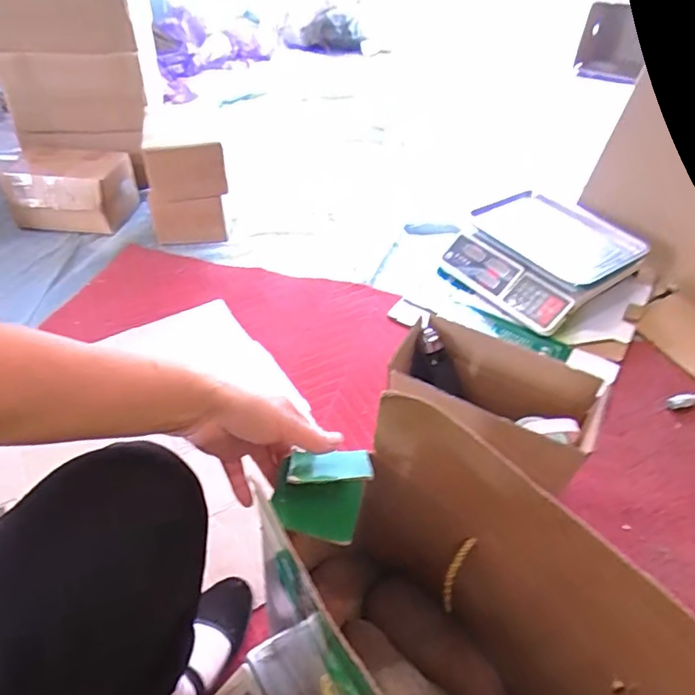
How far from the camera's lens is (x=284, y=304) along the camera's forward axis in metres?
1.167

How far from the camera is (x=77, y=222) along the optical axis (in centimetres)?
135.1

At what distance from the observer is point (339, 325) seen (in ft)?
3.693

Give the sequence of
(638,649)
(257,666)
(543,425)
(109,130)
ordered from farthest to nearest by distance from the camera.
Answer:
1. (109,130)
2. (543,425)
3. (257,666)
4. (638,649)

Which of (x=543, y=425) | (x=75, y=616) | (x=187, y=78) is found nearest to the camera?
(x=75, y=616)

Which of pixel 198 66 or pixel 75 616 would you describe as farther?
pixel 198 66

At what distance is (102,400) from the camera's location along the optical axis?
335mm

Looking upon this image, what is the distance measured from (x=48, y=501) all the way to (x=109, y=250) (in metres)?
1.079

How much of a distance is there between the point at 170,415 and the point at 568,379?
1.894 feet

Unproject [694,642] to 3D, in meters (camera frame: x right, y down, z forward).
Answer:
(0.195, 0.166, 0.299)

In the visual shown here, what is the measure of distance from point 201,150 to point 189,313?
0.363 meters

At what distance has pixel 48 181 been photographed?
4.402 ft

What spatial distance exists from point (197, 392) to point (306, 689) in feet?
1.222

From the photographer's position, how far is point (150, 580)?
43.8 cm

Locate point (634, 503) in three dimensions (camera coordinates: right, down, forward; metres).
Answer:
(0.463, 0.252, 0.857)

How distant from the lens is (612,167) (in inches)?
49.36

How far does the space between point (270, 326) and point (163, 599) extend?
0.738 m

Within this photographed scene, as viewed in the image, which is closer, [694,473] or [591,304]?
[694,473]

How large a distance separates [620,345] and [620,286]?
7.93 inches

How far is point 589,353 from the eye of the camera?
1.087m

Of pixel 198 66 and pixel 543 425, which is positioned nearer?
pixel 543 425

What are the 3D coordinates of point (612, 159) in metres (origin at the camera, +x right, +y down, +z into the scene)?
(0.628, -0.444, 1.255)

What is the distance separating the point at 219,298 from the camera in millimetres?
1198
